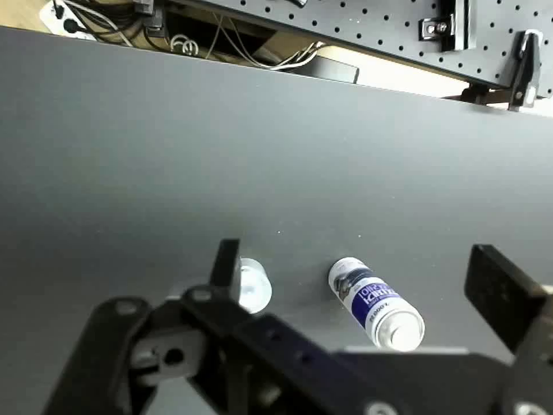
How far is the lid at (254, 287) from where the picture was taken?
1. 147.7 centimeters 2. 32.7 centimeters 3. 54.0 centimeters 4. 89.4 centimeters
3

Hey, how wide's the can at (375, 306)?
1. 10.2 centimeters 2. 17.6 centimeters 3. 5.9 centimeters
3

